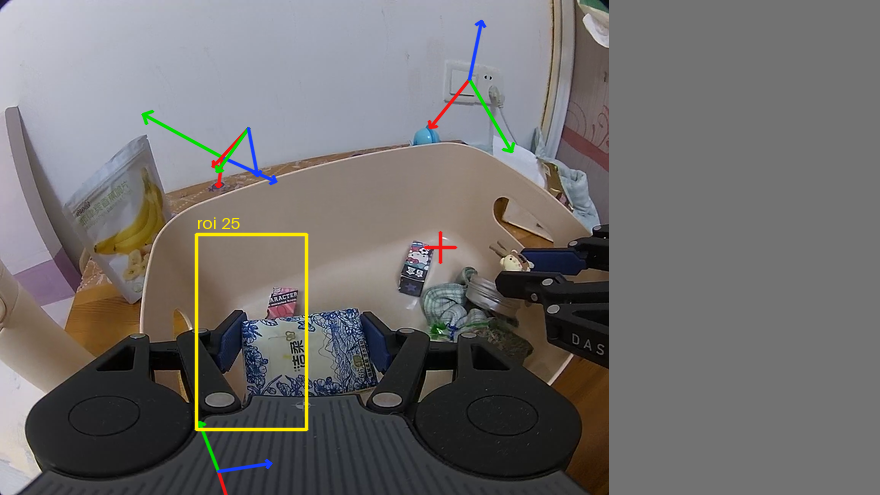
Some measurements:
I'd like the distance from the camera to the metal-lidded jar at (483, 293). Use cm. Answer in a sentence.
Measured from the camera, the metal-lidded jar at (483, 293) is 19.2 cm away.
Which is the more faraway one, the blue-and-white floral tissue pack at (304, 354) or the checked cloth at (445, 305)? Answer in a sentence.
Given the blue-and-white floral tissue pack at (304, 354) and the checked cloth at (445, 305), the farther one from the lens is the checked cloth.
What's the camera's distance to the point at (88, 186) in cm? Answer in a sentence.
The picture puts the point at (88, 186) at a depth of 19.9 cm.
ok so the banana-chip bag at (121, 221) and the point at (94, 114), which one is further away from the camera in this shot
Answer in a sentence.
Of the banana-chip bag at (121, 221) and the point at (94, 114), the one with the larger depth is the point at (94, 114).
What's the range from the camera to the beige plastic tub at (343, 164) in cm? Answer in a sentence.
From the lens, the beige plastic tub at (343, 164) is about 22.0 cm away.
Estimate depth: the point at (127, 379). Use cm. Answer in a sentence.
The distance between the lens and the point at (127, 379) is 6.0 cm.
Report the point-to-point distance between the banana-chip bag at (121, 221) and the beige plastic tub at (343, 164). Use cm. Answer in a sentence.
The beige plastic tub at (343, 164) lies at a distance from the banana-chip bag at (121, 221) of about 21.8 cm.
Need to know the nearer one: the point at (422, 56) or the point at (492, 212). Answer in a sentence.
In the depth comparison of the point at (422, 56) and the point at (492, 212), the closer one is the point at (492, 212).
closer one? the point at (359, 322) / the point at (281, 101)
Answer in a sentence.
Of the point at (359, 322) and the point at (281, 101), the one in front from the camera's view is the point at (359, 322).
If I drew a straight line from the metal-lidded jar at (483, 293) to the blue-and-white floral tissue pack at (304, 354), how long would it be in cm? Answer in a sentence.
The vector from the metal-lidded jar at (483, 293) to the blue-and-white floral tissue pack at (304, 354) has a length of 15.9 cm.
